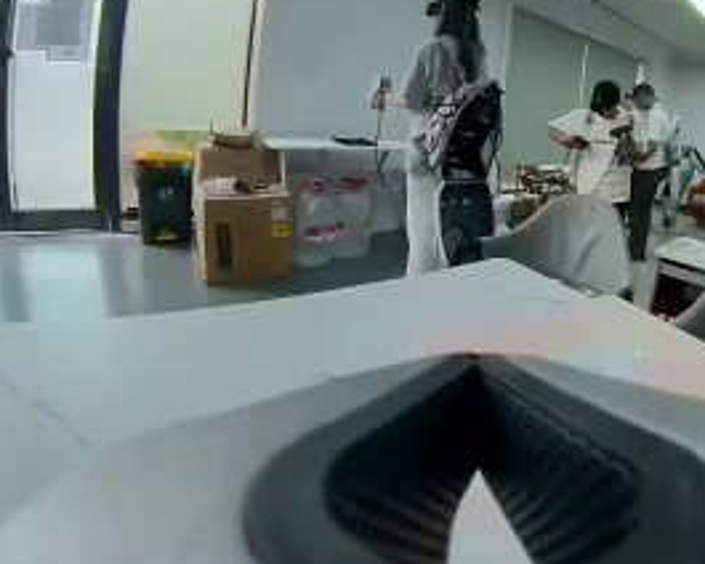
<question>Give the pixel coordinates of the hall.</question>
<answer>[458, 126]</answer>
